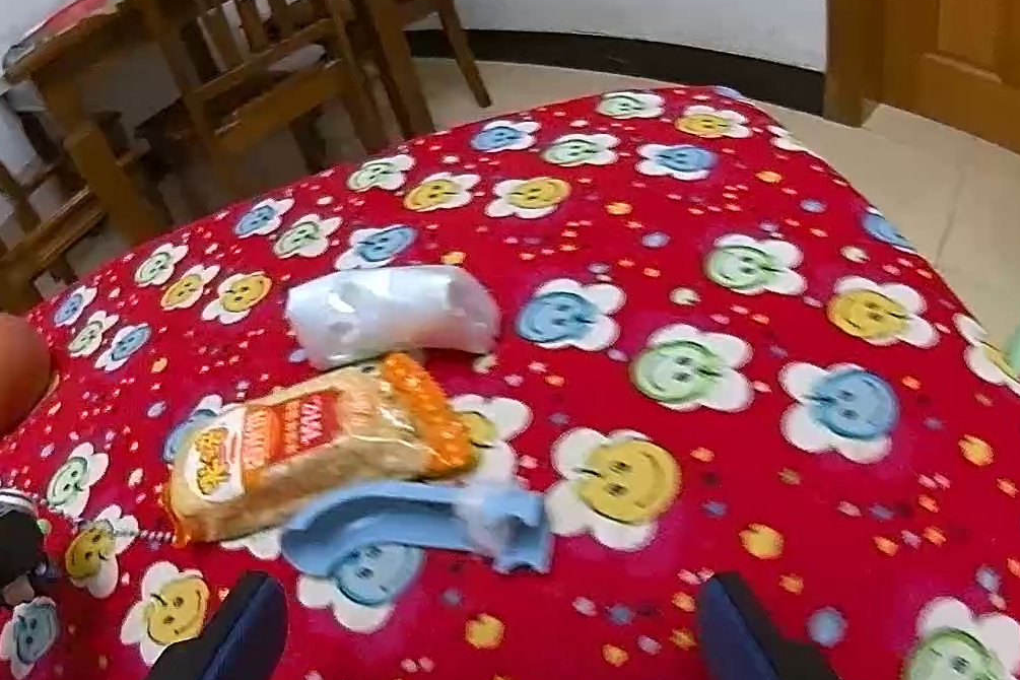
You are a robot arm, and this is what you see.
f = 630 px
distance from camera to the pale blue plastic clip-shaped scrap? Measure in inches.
6.7
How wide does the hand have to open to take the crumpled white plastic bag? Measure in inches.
1.1
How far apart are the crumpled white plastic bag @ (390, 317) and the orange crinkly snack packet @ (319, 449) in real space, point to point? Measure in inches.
2.0
